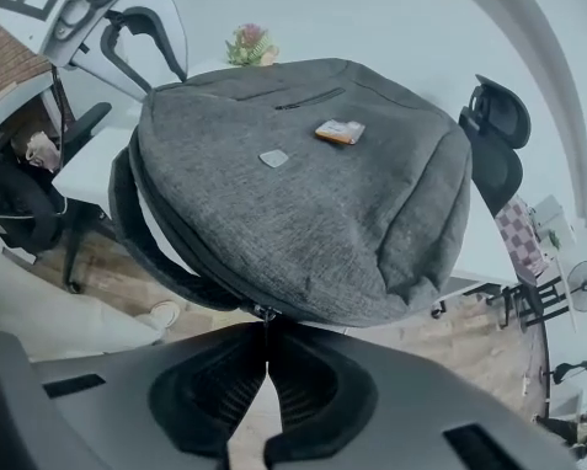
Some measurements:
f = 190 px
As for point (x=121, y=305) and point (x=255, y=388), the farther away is point (x=121, y=305).
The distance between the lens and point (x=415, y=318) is 1.042 m.
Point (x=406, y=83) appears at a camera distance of 0.590 m.
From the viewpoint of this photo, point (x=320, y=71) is 0.267 m away.
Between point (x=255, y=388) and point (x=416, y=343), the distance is 1.321 m.
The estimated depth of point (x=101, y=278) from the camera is 0.619 m.
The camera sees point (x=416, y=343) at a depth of 0.974 m.
